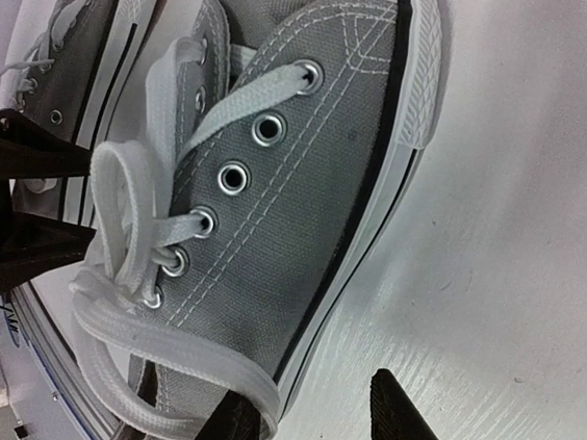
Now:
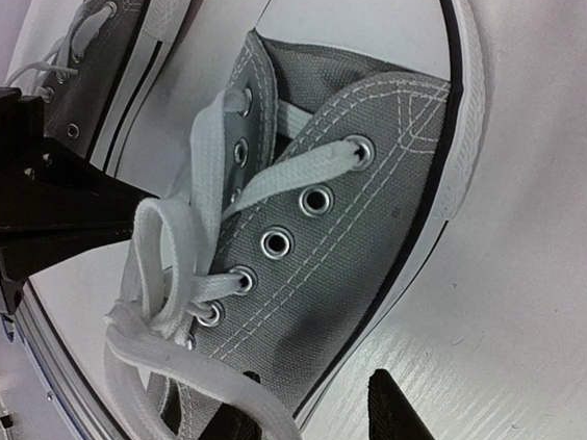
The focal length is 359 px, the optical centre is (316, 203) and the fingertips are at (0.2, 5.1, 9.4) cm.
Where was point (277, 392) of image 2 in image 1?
[248, 345]
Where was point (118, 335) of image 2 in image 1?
[83, 299]
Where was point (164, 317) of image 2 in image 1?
[128, 269]
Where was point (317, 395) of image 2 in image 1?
[300, 357]
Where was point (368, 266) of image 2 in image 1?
[330, 195]
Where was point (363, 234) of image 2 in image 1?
[320, 159]
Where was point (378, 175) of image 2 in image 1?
[329, 97]
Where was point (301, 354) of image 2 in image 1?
[268, 299]
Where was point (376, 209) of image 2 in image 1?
[330, 132]
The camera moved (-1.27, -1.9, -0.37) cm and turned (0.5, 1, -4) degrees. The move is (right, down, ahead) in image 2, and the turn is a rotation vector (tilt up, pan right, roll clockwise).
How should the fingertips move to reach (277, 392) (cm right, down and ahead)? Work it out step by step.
Match in image 1: (248, 345)
Lens distortion: too large to triangulate
Estimated depth ~ 10.9 cm
Right of the camera ~ -1.3 cm
Down from the camera ~ 6.4 cm
Offset = (right, down, depth) - fingertips = (-1.3, 6.4, 10.9) - (0.2, 5.1, 9.4) = (-1.5, 1.3, 1.5) cm
Between the fingers? maybe
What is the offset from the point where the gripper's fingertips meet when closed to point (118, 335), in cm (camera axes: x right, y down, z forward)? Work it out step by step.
Match in image 1: (83, 299)
Lens distortion: too large to triangulate
Estimated depth ~ 8.9 cm
Right of the camera ~ -5.8 cm
Down from the camera ~ 3.8 cm
Offset = (right, down, depth) - fingertips = (-5.8, 3.8, 8.9) - (0.2, 5.1, 9.4) = (-6.0, -1.3, -0.5) cm
Between the fingers? no
